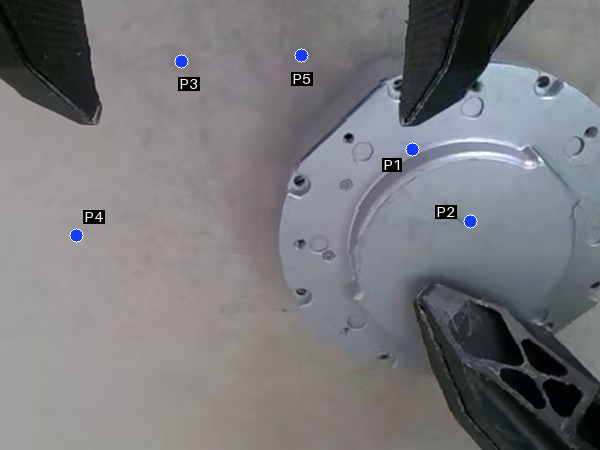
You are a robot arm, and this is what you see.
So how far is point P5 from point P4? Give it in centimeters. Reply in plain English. The real-world distance between point P5 and point P4 is approximately 10.6 centimetres.
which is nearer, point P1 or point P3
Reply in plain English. Between point P1 and point P3, the one more in the foreground is point P1.
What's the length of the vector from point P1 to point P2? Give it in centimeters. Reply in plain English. The segment joining point P1 and point P2 has a length of 2.3 centimetres.
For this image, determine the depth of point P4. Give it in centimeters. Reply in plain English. Seen from the camera, point P4 lies at a depth of 20.2 centimetres.
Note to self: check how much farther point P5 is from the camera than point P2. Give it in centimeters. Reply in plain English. Subtracting the depth of point P2 from that of point P5 gives 3.1 centimetres.
